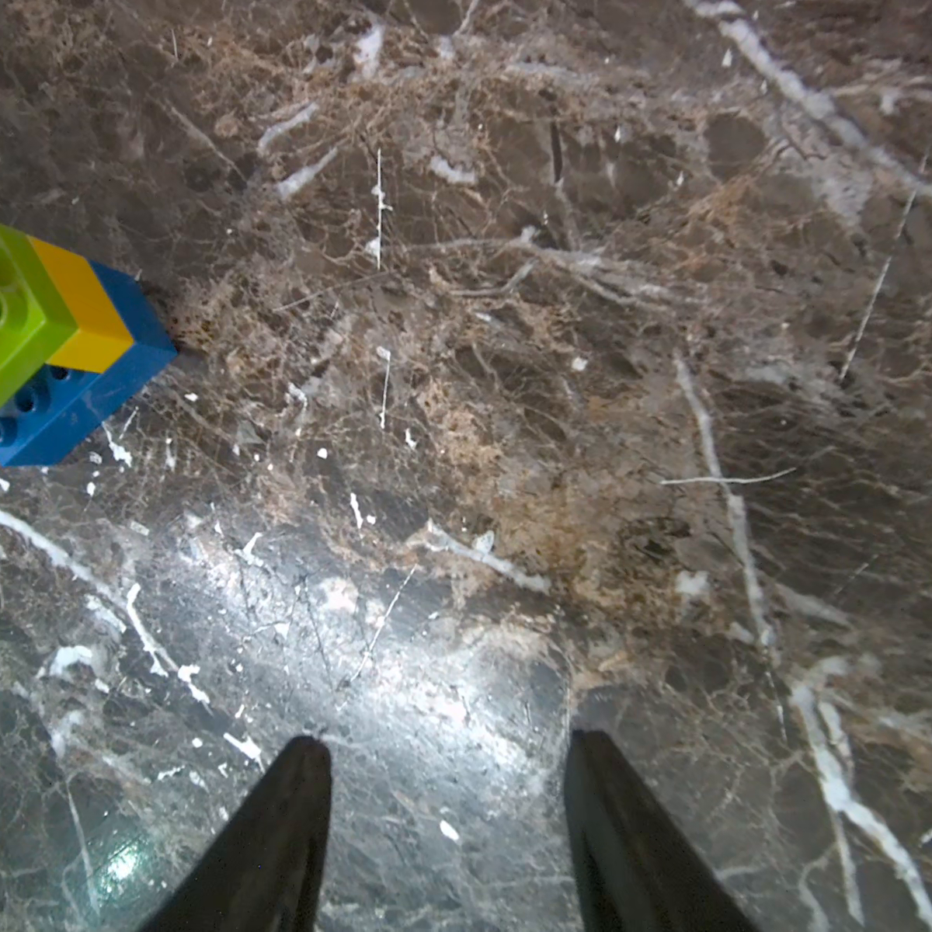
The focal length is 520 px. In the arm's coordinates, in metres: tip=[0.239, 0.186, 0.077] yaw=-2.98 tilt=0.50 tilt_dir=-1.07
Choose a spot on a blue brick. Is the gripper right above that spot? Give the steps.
Blue brick: at (64, 402)
Where the gripper would land: (491, 640)
Error right in the picture: about -0.133 m
Error up in the picture: about 0.068 m
Picture right, in the arm's axes = (cos(yaw), sin(yaw)) = (cos(-2.98), sin(-2.98)) = (-0.987, -0.161)
Picture up, in the arm's axes = (-sin(yaw), cos(yaw)) = (0.161, -0.987)
Move = error right * picture right + error up * picture up = -0.133 * (-0.987, -0.161) + 0.068 * (0.161, -0.987) = (0.142, -0.046) m
New position = tip + move = (0.239, 0.186) + (0.142, -0.046) = (0.381, 0.140) m
Distance to move = sqrt(0.142^2 + (-0.046)^2) = 0.149 m
Lined up (within 0.02 m)? 0.149 >= 0.02, so no
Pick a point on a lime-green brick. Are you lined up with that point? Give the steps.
Lime-green brick: at (12, 325)
Where the gripper would land: (491, 640)
Error right in the picture: about -0.117 m
Error up in the picture: about 0.083 m
Picture right, in the arm's axes = (cos(yaw), sin(yaw)) = (cos(-2.98), sin(-2.98)) = (-0.987, -0.161)
Picture up, in the arm's axes = (-sin(yaw), cos(yaw)) = (0.161, -0.987)
Move = error right * picture right + error up * picture up = -0.117 * (-0.987, -0.161) + 0.083 * (0.161, -0.987) = (0.129, -0.063) m
New position = tip + move = (0.239, 0.186) + (0.129, -0.063) = (0.368, 0.123) m
Distance to move = sqrt(0.129^2 + (-0.063)^2) = 0.144 m
Lined up (within 0.02 m)? 0.144 >= 0.02, so no
